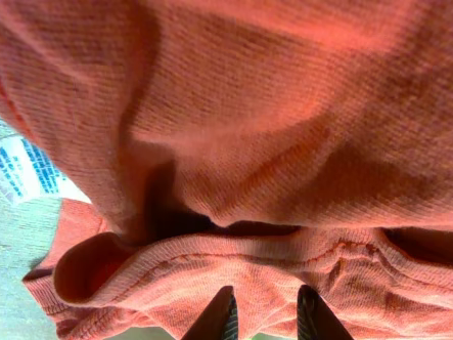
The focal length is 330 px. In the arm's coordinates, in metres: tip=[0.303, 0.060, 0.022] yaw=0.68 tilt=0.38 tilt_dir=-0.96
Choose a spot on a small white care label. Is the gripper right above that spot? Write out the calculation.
Small white care label: at (19, 168)
Going straight down, the gripper lands at: (269, 237)
Error right in the picture ≈ -0.078 m
Error up in the picture ≈ 0.021 m
Picture right, in the arm's axes = (cos(yaw), sin(yaw)) = (cos(0.68), sin(0.68)) = (0.778, 0.629)
Picture up, in the arm's axes = (-sin(yaw), cos(yaw)) = (-0.629, 0.778)
Move = error right × picture right + error up × picture up = -0.078 × (0.778, 0.629) + 0.021 × (-0.629, 0.778) = (-0.074, -0.033) m
New position = tip + move = (0.303, 0.060) + (-0.074, -0.033) = (0.229, 0.027) m
Length of the move = √((-0.074)² + (-0.033)²) = 0.081 m
Lined up (within 0.02 m)? 0.081 ≥ 0.02, so no
